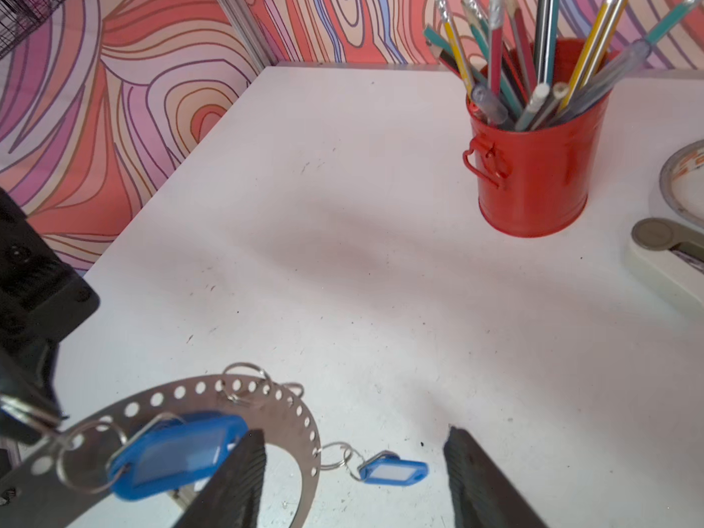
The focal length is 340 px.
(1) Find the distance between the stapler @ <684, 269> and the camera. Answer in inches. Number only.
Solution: 8.9
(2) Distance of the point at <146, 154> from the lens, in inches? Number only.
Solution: 25.3
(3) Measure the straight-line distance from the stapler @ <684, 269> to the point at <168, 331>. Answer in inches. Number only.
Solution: 20.0
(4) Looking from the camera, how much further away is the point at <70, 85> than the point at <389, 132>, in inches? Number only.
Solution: 3.1
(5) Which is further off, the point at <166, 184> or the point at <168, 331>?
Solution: point at <166, 184>
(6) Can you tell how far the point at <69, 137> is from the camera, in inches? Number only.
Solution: 21.7
